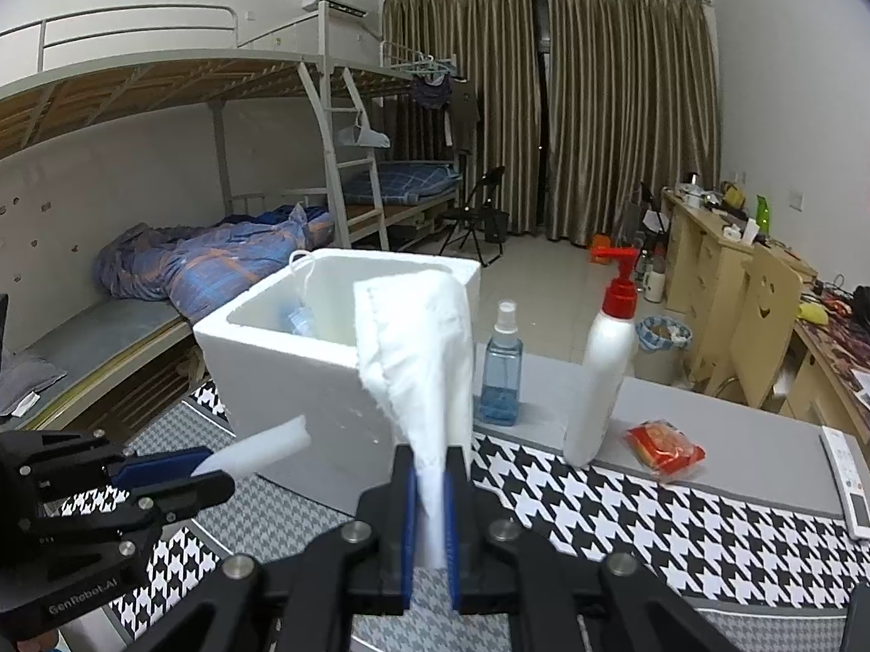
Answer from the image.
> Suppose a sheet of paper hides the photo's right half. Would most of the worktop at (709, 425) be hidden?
yes
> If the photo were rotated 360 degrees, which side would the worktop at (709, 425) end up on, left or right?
right
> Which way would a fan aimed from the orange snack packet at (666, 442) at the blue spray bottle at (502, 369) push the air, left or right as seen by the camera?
left
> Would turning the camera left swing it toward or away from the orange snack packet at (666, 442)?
away from
